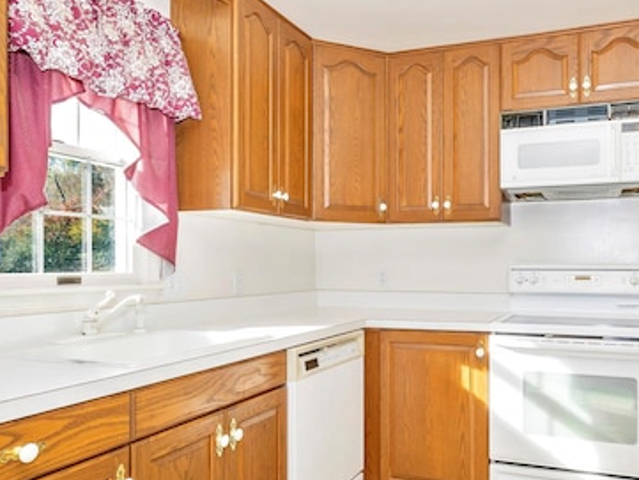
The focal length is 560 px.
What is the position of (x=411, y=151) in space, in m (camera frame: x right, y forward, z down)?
(0.48, 2.85, -0.45)

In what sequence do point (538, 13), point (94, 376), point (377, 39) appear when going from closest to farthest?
point (94, 376), point (538, 13), point (377, 39)

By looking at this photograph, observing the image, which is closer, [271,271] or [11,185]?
[11,185]

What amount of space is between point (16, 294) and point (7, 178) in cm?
35

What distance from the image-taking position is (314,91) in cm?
283

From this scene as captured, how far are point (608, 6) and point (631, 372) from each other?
1533 millimetres

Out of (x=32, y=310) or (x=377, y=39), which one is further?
(x=377, y=39)

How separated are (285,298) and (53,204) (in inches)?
50.8

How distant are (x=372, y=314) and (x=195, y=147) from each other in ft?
3.64

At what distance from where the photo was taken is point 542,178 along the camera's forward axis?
96.2 inches

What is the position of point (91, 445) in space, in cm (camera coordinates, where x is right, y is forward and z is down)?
(-49, 131, 46)

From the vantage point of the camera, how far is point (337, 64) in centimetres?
286

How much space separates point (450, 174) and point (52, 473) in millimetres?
2093

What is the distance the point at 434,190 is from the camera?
109 inches

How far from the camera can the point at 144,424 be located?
4.75 feet

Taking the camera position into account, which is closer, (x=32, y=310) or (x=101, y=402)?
(x=101, y=402)

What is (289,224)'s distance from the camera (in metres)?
3.04

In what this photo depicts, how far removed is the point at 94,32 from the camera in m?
1.96

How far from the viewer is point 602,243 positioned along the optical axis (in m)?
2.62

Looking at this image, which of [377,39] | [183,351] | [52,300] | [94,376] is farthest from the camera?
[377,39]

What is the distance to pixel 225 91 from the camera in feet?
7.52

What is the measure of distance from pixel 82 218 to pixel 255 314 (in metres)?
0.94

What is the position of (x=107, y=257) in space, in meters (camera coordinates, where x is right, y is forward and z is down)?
(-0.77, 2.25, 0.07)
